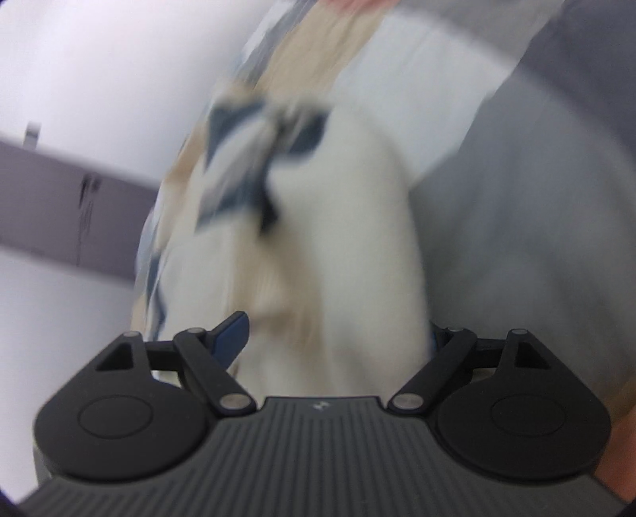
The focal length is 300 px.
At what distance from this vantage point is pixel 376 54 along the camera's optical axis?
0.795ft

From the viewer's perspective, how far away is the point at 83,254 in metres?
1.53

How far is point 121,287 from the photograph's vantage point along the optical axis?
1854 mm

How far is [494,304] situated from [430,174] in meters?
0.09

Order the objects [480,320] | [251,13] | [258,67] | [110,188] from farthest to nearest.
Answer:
[110,188] → [251,13] → [258,67] → [480,320]

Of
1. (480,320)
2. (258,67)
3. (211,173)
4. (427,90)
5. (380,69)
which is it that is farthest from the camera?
(258,67)

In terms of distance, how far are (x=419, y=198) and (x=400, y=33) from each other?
0.18m

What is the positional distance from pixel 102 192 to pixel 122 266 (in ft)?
2.13

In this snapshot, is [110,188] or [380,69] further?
[110,188]

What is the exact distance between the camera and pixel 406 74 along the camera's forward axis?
0.680 feet

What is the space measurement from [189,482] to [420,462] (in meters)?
0.04

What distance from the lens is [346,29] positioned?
0.30 metres

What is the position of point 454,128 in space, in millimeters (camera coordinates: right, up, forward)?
(86, 79, 169)

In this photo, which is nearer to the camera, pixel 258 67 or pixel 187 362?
pixel 187 362

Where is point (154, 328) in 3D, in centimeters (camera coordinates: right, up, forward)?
(-28.5, -13.3, 43.2)

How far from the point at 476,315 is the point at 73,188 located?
1.83 m

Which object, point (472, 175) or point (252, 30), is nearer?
point (472, 175)

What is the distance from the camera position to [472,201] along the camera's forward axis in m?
0.15

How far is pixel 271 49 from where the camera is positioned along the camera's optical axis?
17.61 inches

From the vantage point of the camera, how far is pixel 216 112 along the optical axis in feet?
1.14

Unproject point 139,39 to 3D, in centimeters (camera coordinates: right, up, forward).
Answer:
(-75.0, 86.2, 80.6)

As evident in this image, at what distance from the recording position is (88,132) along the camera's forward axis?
101.0 cm

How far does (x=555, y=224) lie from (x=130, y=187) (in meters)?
1.71
